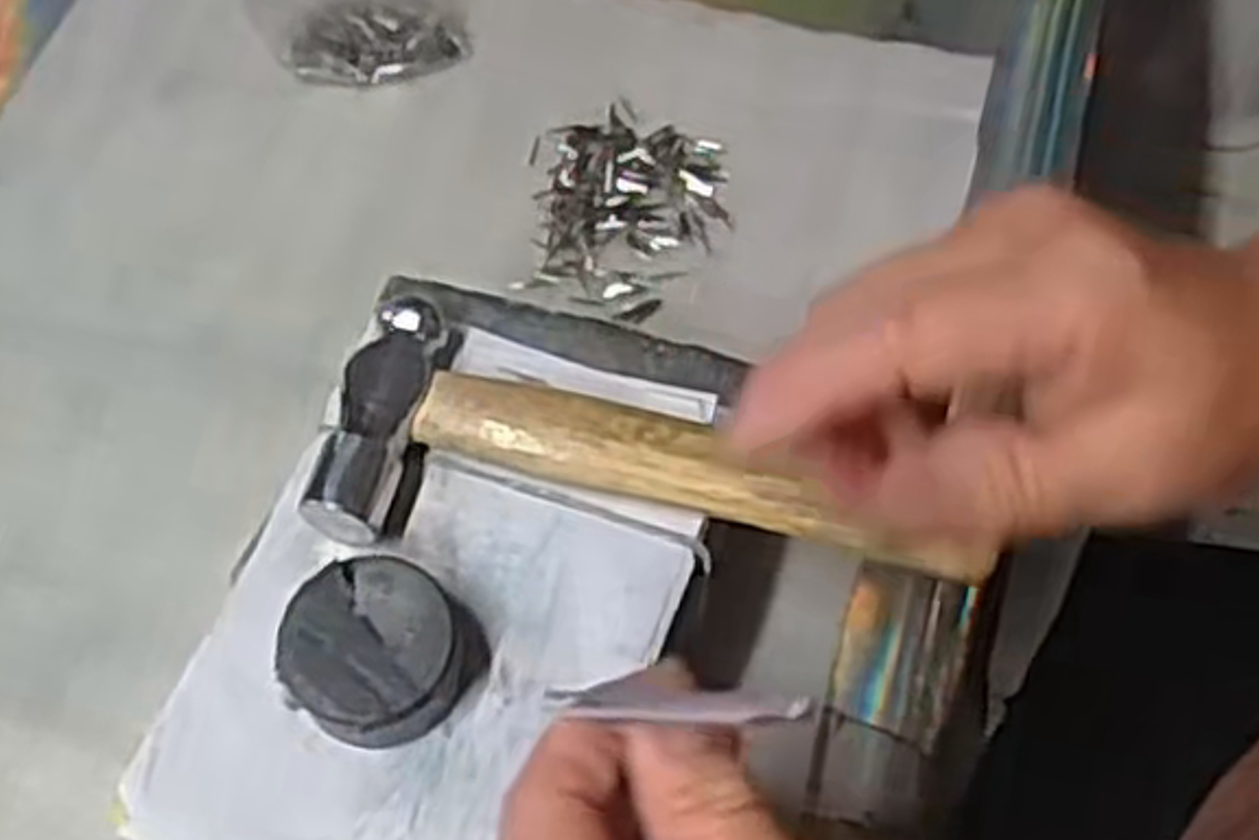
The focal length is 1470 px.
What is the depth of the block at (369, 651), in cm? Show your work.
Edges: (299, 585), (453, 714)
True size across the view ≈ 4.4 cm
Size in pixels = √((453 − 299)² + (714 − 585)²) = 201 px
Depth = focal length × true size / size in pixels = 1470 × 4.4 / 201 = 32.2 cm
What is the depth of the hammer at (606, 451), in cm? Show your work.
Edges: (303, 502), (991, 561)
True size across the view ≈ 16.1 cm
Size in pixels = √((991 − 303)² + (561 − 502)²) = 691 px
Depth = focal length × true size / size in pixels = 1470 × 16.1 / 691 = 34.3 cm
